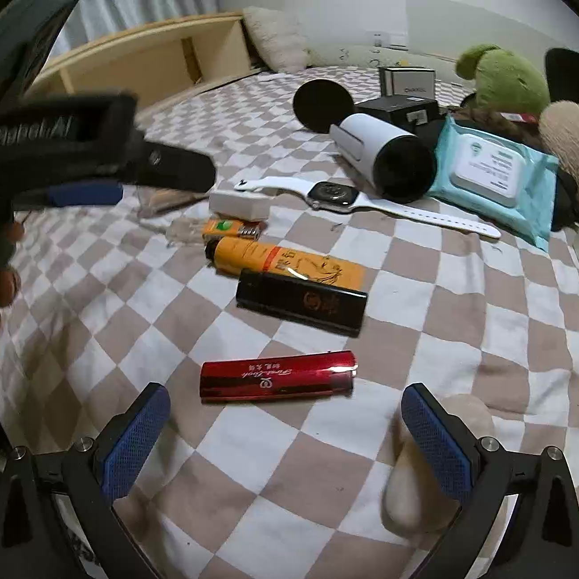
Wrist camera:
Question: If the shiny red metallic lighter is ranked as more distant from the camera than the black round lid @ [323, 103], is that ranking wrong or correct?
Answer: wrong

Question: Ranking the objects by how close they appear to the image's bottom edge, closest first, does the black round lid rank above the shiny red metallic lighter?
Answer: no

